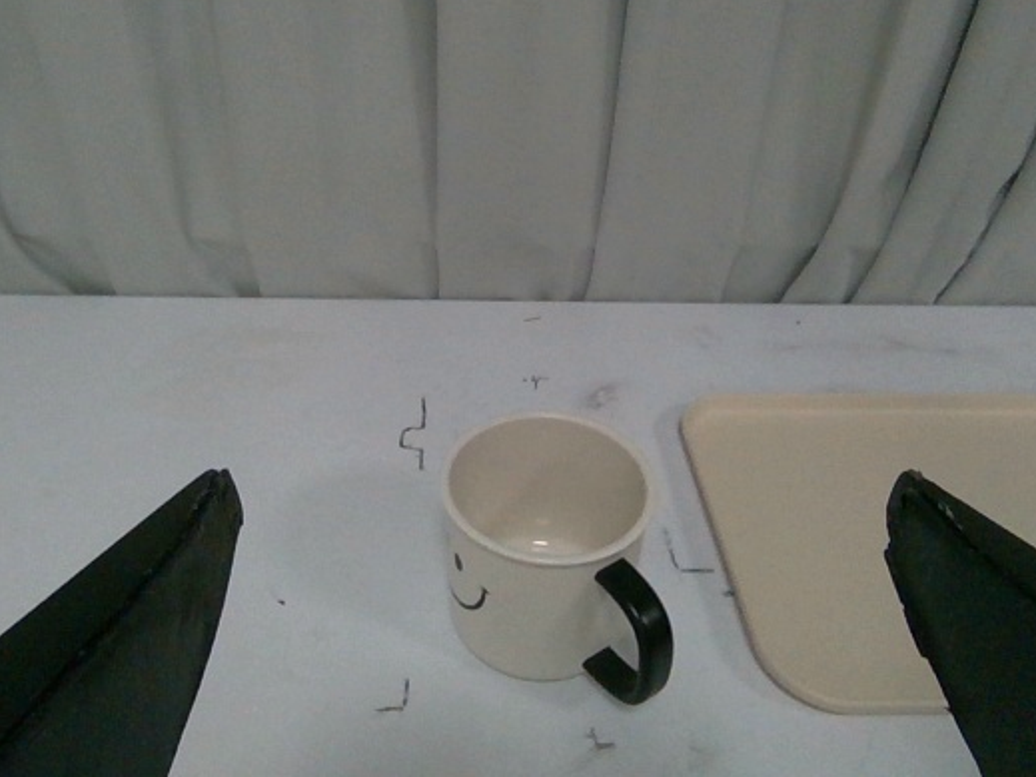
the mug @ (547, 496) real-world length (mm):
118
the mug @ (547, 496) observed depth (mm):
416
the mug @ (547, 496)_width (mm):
84
